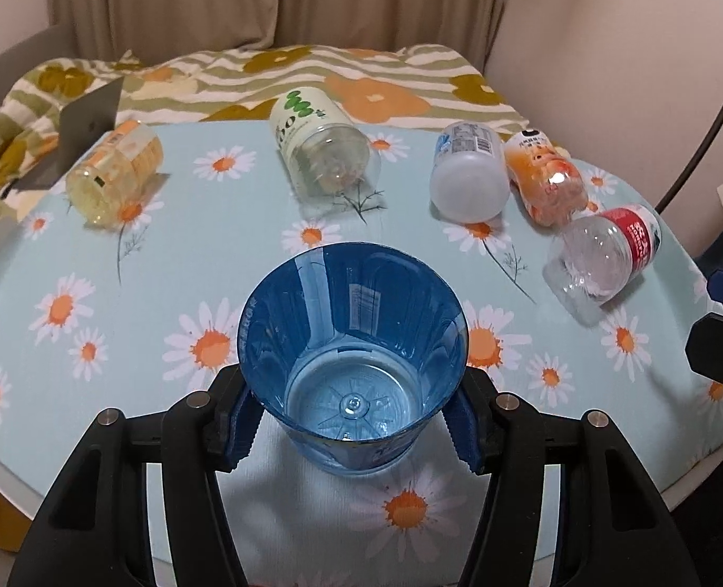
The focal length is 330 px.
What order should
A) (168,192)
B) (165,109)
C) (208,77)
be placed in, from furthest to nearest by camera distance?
(208,77)
(165,109)
(168,192)

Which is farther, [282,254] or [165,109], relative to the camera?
[165,109]

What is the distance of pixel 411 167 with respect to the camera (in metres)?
0.28

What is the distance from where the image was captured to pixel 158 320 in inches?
6.68

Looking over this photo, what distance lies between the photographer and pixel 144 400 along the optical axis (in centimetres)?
14.1

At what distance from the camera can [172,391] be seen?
148 mm

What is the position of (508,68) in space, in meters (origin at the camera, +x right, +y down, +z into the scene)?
(0.613, -0.894, 0.989)

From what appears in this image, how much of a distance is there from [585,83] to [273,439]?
1075 mm

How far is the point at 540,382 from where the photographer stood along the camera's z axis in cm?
17.1

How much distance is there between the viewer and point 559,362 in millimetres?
179

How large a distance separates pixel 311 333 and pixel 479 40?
1560mm

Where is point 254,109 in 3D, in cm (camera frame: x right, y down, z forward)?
(-26.0, -43.9, 66.4)

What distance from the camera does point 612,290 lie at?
0.610ft

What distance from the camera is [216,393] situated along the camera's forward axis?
81 mm

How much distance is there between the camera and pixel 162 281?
18.5 cm

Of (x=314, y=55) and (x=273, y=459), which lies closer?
(x=273, y=459)

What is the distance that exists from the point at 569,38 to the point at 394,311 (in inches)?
44.01

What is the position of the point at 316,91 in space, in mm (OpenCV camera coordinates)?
(-38, -171, 237)

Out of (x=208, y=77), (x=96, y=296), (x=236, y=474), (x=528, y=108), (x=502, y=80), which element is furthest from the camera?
(x=502, y=80)

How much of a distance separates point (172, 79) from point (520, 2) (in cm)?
134.7

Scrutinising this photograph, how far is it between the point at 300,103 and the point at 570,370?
0.27 meters

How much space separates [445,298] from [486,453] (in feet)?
0.16
